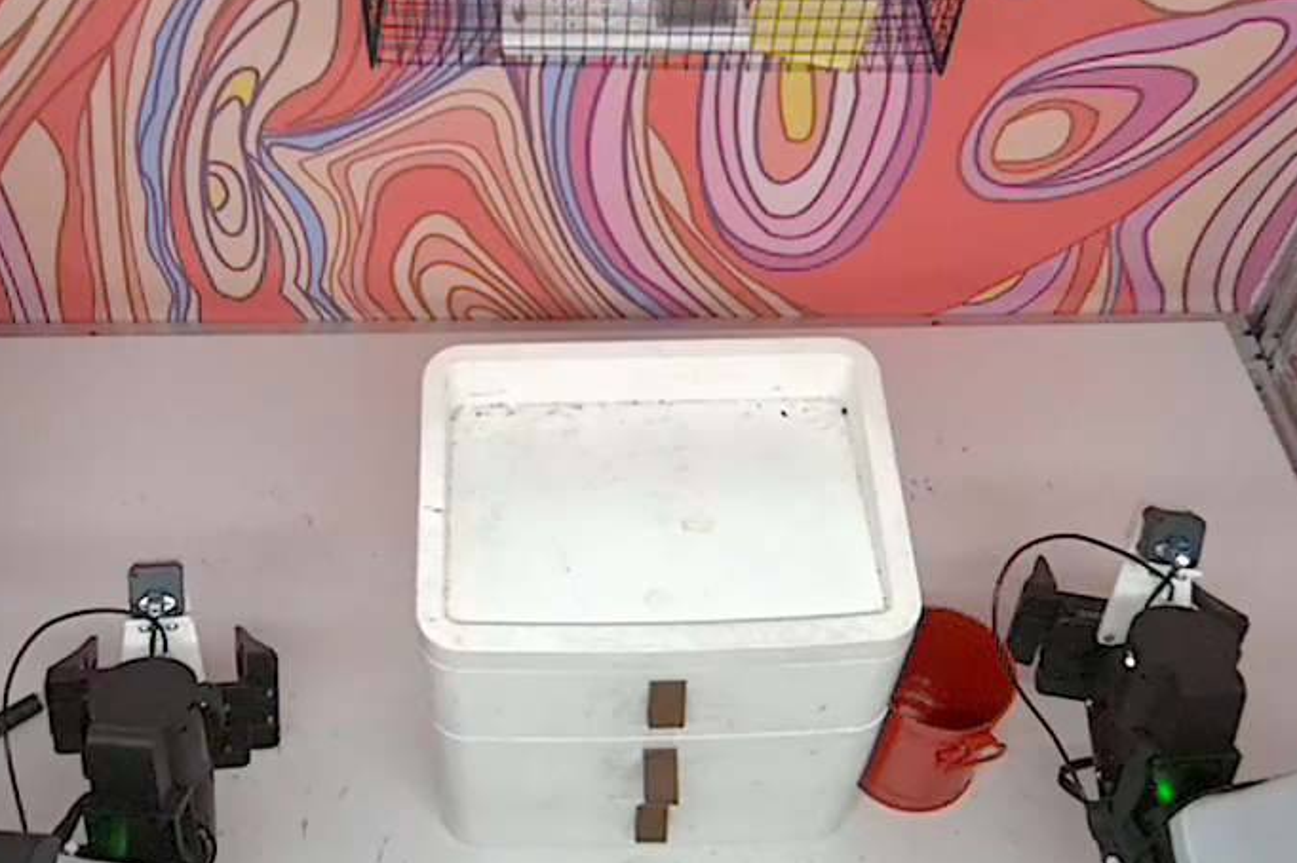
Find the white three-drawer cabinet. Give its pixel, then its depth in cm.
(666, 590), 76.9 cm
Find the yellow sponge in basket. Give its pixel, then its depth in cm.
(807, 19), 92.6 cm
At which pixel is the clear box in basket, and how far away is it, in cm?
(638, 21), 82.8 cm
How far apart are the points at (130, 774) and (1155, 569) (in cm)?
57.9
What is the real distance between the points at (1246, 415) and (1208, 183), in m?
0.199
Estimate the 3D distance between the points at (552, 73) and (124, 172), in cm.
36.2
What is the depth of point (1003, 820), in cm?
96.1
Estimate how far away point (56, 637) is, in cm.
78.0
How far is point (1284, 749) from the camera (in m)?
0.970
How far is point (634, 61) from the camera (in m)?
1.087
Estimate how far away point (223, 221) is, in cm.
118.3
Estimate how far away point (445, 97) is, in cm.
110.0
